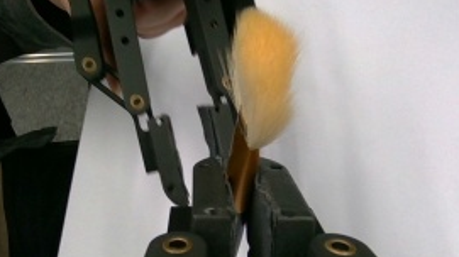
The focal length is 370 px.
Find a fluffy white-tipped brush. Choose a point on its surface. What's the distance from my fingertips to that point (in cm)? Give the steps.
Where the fingertips would meet: pixel (228, 180), depth ≈ 11.2 cm
Fluffy white-tipped brush: pixel (266, 49), depth ≈ 8.1 cm
Forward = object depth - fingertip depth = 8.1 - 11.2 = -3.1 cm
Right of the fingertips ≈ 0.6 cm
Down from the fingertips ≈ -3.1 cm
Straight-line distance = √(forward² + right² + down²) = √((-3.1)² + 0.6² + (-3.1)²) = 4.4 cm
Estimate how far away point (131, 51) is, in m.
0.148
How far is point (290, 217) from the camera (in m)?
0.074
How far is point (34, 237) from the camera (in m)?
0.377
